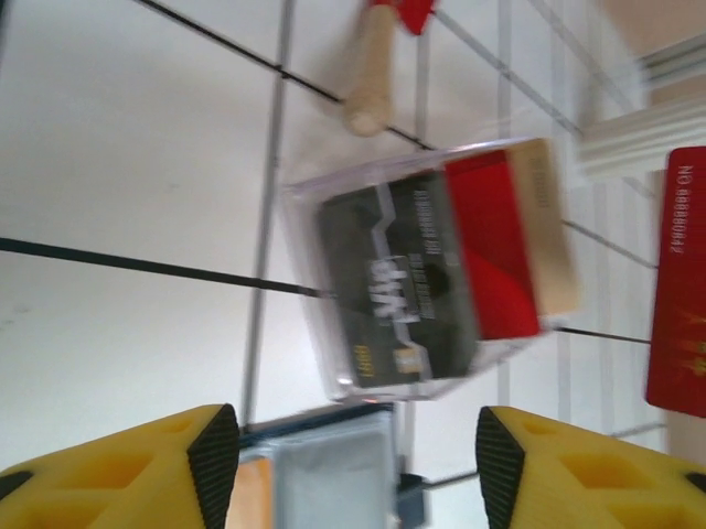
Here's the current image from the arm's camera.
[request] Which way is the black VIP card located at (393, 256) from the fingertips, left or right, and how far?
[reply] Right 1.6 cm
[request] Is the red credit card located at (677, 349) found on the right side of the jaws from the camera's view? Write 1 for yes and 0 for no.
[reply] 1
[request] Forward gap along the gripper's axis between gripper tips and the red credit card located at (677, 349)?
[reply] 4.5 cm
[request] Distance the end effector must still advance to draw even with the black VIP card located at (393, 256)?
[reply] 10.1 cm
